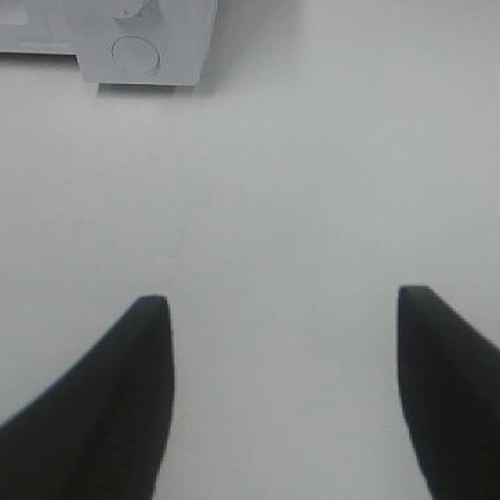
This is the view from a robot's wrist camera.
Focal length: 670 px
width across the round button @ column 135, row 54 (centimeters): 3.4
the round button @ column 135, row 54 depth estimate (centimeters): 49.9
